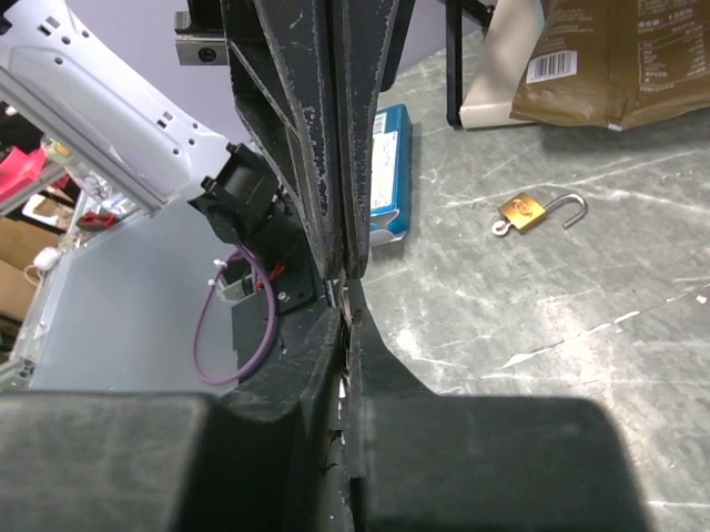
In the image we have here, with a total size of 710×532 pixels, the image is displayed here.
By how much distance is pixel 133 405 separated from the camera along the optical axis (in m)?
0.034

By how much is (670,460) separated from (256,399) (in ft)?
1.041

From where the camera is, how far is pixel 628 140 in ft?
1.411

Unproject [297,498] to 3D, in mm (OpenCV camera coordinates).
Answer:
(-10, 35, 64)

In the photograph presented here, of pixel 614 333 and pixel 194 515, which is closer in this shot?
pixel 194 515

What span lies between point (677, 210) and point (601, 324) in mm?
125

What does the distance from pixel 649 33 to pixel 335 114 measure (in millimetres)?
468

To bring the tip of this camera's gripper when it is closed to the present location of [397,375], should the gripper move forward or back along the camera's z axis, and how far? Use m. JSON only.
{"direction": "back", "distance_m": 0.061}

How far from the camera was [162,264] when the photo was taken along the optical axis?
2.235 ft

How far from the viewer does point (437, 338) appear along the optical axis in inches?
15.86

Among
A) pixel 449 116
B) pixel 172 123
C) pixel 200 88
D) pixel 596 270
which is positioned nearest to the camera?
pixel 596 270

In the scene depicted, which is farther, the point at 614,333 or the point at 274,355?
the point at 274,355

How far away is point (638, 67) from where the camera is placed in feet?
1.362

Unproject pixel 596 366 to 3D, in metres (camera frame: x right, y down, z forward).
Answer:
(0.178, 0.078, 0.330)

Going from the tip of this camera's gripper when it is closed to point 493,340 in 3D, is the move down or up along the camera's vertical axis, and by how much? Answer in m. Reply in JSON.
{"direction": "down", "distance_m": 0.048}

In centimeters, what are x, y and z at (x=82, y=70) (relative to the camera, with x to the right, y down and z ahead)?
(-23.4, -16.2, 36.1)

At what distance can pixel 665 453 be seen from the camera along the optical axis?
0.283 m

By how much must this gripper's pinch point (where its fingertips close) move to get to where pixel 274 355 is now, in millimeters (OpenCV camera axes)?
(-90, 80, 321)

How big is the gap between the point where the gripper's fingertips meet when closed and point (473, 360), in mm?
256

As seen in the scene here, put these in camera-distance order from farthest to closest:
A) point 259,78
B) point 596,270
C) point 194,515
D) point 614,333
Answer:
point 596,270
point 614,333
point 259,78
point 194,515

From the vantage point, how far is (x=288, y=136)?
142mm

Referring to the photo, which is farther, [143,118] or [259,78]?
[143,118]

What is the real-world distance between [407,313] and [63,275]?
0.713 m

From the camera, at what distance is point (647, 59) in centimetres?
41.6

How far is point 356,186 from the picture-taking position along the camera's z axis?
11.4 centimetres

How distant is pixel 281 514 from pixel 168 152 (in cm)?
41.0

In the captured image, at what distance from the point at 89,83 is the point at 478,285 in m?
0.386
